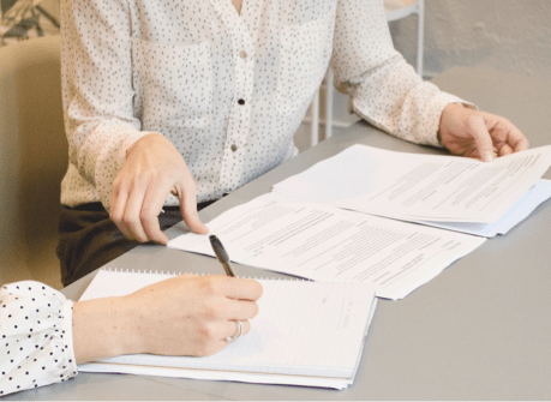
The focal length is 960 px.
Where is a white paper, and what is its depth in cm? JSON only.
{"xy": [331, 244], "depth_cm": 91.2}
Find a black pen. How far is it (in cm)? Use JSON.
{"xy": [221, 255], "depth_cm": 79.9}
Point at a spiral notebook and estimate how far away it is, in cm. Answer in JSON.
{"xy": [274, 337], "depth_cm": 76.3}
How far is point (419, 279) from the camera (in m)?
0.85
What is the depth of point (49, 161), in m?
1.22
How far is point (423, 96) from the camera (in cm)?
125.4
